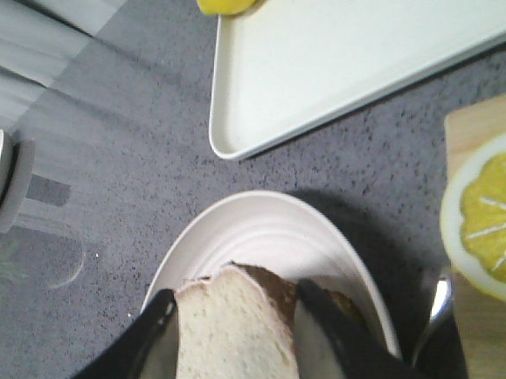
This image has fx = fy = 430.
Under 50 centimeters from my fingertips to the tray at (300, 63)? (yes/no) Yes.
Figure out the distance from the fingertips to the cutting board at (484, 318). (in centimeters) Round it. 8 centimeters, roughly.
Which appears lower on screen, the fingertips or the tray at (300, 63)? In the photo, the fingertips appear lower than the tray at (300, 63).
